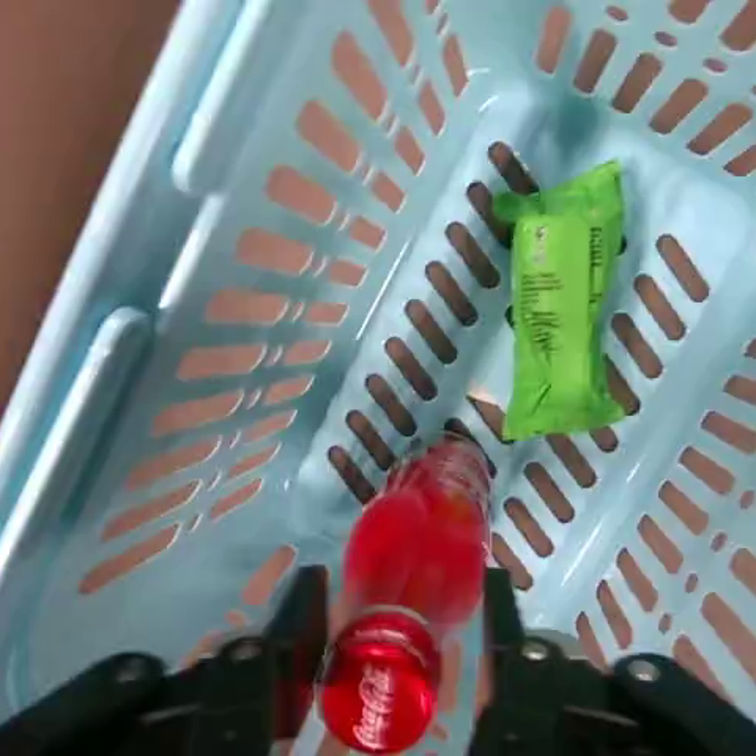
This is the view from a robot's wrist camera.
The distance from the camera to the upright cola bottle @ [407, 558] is 16.6 centimetres.
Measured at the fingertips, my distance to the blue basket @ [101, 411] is 8.9 centimetres.
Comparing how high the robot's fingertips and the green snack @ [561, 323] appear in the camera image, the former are lower.
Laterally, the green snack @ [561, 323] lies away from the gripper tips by 6.1 centimetres to the right.
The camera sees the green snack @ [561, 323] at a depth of 26.4 centimetres.
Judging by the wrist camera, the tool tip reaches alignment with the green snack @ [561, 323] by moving up.
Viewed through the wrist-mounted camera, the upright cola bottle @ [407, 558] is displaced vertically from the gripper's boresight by 0.5 centimetres up.
